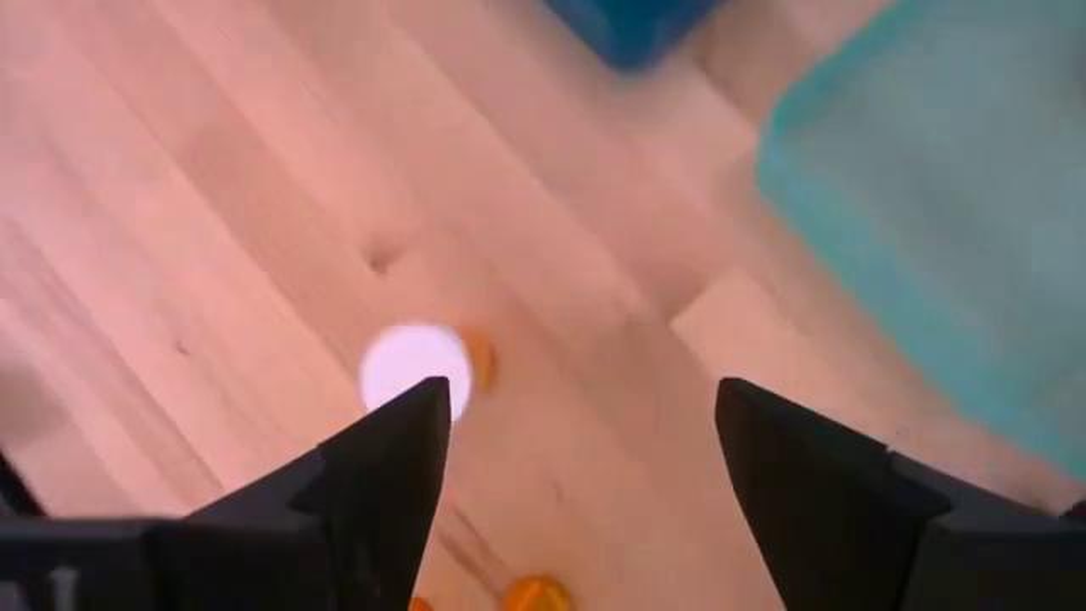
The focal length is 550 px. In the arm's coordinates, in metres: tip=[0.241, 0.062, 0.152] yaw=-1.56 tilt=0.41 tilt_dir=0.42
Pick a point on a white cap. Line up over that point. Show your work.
White cap: at (416, 353)
Going straight down, the gripper lands at: (620, 351)
Gap right in the image ≈ -0.073 m
Gap up in the image ≈ 0.002 m
Image right, in the arm's axes = (cos(yaw), sin(yaw)) = (cos(-1.56), sin(-1.56)) = (0.011, -1.000)
Image up, in the arm's axes = (-sin(yaw), cos(yaw)) = (1.000, 0.011)
Move = gap right * image right + gap up * image up = -0.073 * (0.011, -1.000) + 0.002 * (1.000, 0.011) = (0.001, 0.073) m
New position = tip + move = (0.241, 0.062) + (0.001, 0.073) = (0.242, 0.135) m
Distance to move = sqrt(0.001^2 + 0.073^2) = 0.073 m
Lined up already (within 0.02 m)? 0.073 >= 0.02, so no
